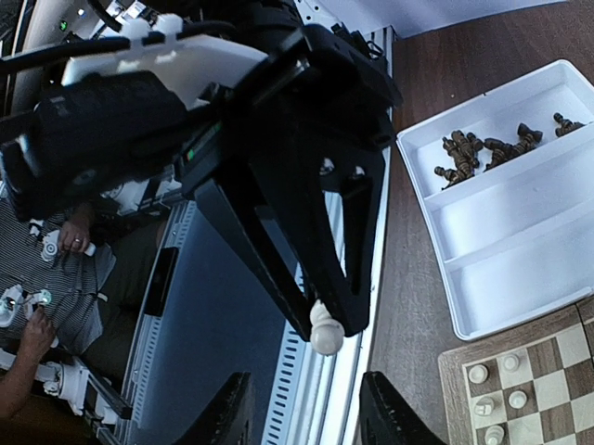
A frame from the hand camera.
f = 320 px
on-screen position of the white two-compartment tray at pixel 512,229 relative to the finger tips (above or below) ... Above
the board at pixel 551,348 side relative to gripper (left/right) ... Right
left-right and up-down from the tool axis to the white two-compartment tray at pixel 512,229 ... 22.3 cm right and 3.6 cm down
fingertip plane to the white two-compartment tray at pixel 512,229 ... 19.6 cm
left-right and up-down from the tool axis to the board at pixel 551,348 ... 21.7 cm right and 9.6 cm down
